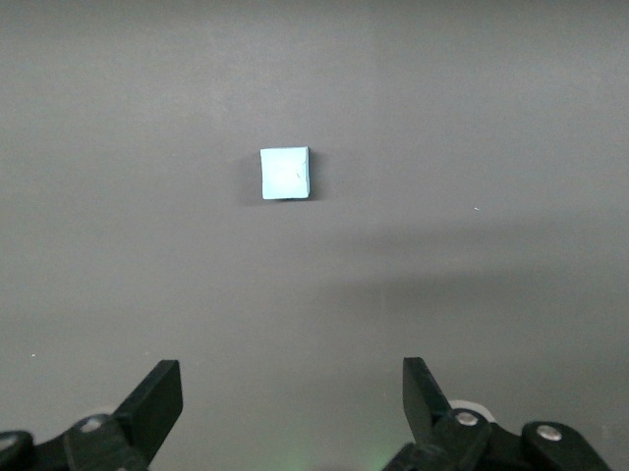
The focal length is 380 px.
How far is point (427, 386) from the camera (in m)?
0.126
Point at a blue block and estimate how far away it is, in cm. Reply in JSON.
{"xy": [285, 173], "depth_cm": 48.2}
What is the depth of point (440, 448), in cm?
9.1
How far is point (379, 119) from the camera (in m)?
0.508
